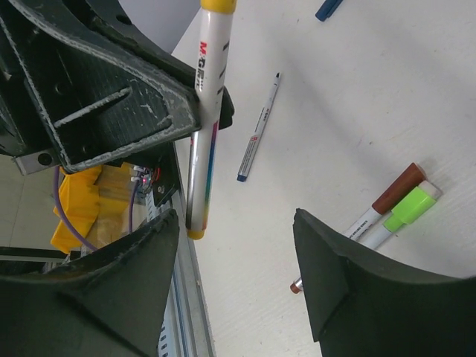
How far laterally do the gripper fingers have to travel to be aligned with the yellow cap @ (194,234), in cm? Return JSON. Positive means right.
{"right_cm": -2.0}
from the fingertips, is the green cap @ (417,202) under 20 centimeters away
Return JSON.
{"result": true}
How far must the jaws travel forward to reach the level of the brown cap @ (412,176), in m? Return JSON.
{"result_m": 0.046}
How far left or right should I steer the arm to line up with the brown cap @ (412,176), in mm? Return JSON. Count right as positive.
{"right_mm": 120}
